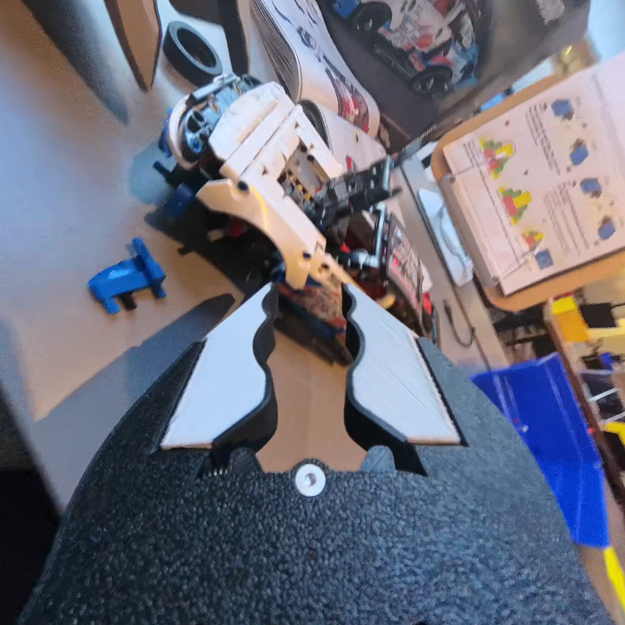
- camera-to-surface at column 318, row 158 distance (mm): 189
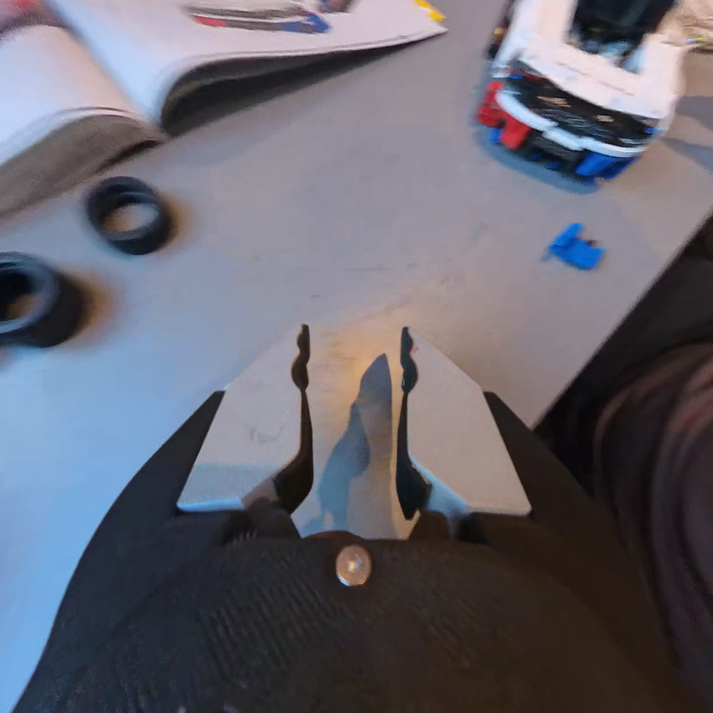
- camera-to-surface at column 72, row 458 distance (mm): 144
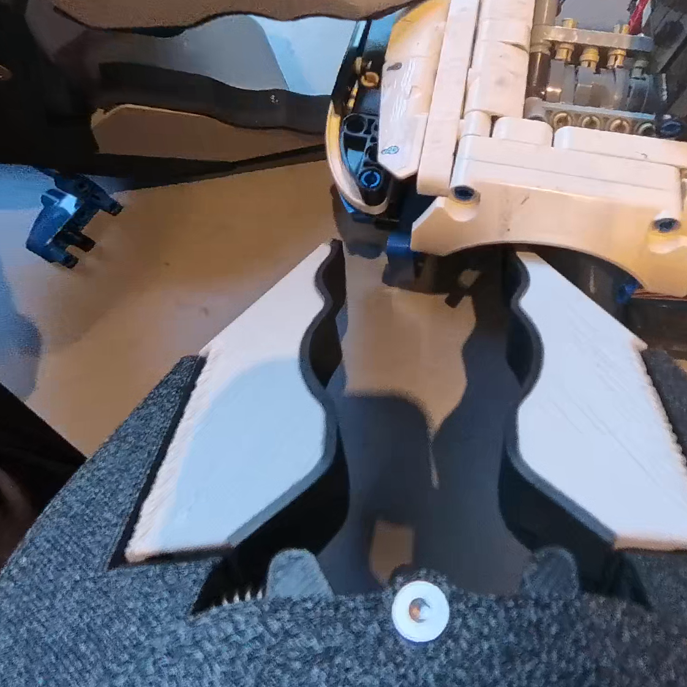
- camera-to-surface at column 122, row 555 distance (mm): 69
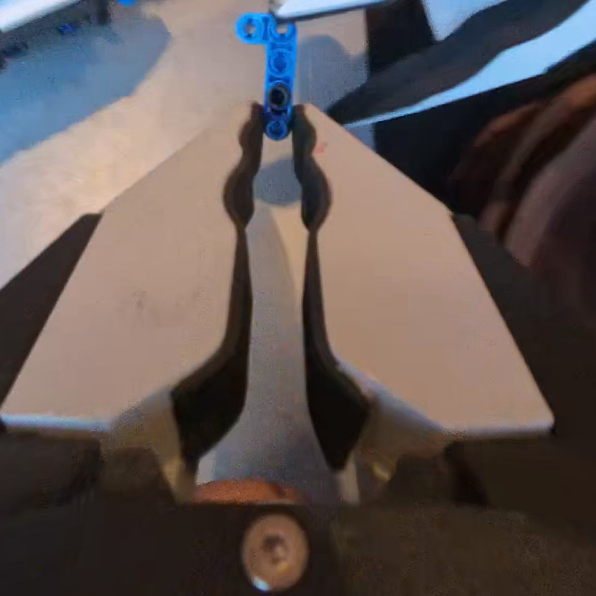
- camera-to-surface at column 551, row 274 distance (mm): 223
